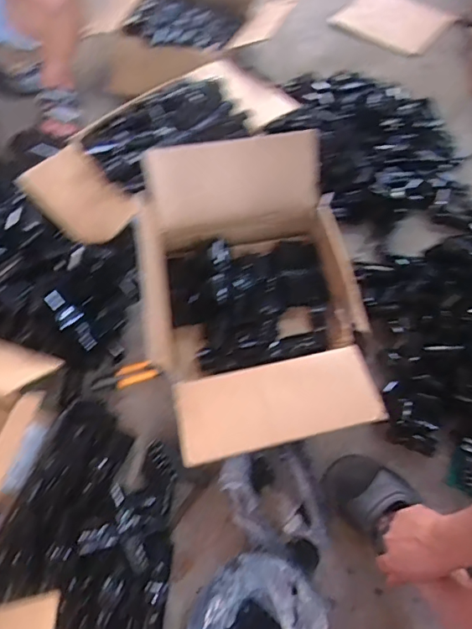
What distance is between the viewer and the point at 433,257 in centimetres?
93.7

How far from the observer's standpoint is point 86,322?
89.2cm

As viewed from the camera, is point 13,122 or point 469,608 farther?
point 13,122

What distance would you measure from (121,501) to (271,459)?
24.8 cm

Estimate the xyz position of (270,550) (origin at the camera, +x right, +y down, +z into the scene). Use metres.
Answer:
(0.054, 0.360, 0.749)

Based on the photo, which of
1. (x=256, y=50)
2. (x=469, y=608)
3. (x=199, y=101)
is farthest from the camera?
(x=256, y=50)

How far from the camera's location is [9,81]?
4.462ft

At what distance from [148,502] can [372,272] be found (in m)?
0.591

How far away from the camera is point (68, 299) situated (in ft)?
2.862

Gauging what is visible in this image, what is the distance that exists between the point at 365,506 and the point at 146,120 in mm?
870

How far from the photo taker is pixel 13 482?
750 mm

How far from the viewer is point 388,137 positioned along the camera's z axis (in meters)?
1.098

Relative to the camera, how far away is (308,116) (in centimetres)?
108.1

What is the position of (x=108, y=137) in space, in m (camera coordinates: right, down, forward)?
(-0.267, -0.373, 1.003)

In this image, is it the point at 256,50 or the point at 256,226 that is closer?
the point at 256,226

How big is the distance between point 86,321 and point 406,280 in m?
0.620

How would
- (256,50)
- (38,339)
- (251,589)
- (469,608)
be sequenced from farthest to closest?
(256,50)
(38,339)
(251,589)
(469,608)

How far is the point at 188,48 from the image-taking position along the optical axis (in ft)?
3.830

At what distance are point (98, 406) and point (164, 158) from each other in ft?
1.416

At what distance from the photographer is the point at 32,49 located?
1238 mm

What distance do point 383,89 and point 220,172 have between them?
0.736 m

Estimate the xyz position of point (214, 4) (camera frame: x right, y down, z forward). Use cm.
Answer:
(-6.4, -91.8, 137.8)

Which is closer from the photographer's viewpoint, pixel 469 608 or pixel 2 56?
pixel 469 608
